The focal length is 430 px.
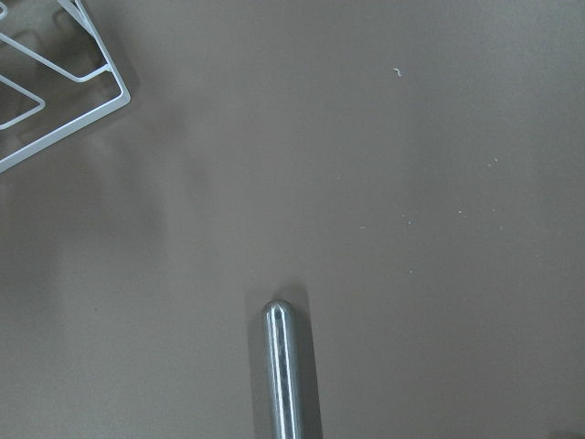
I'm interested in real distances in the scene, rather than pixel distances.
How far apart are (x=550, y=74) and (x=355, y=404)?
294 mm

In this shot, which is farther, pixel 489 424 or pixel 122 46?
pixel 122 46

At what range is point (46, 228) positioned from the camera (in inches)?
12.94

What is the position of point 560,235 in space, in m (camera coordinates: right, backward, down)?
(0.202, -0.321, 0.010)

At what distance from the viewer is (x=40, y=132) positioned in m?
0.332

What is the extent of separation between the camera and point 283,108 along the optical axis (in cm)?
33.0

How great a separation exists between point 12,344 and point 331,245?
0.255 meters

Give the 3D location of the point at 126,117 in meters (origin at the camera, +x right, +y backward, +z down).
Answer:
(-0.130, -0.332, -0.082)

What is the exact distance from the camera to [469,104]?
1.075ft

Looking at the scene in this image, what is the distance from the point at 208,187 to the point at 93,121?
0.104 m

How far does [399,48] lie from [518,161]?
0.413 feet

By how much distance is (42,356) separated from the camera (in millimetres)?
323

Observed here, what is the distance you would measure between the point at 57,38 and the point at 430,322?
0.364 metres

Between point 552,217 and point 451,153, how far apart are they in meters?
0.090

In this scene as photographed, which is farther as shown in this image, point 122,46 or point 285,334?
point 122,46

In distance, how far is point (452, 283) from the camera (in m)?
0.320

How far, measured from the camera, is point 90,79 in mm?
333

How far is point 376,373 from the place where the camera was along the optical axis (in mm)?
318

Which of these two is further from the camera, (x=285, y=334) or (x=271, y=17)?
(x=271, y=17)

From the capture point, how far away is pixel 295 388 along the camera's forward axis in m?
0.305

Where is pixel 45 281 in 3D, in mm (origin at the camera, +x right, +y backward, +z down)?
(-190, -326, 46)
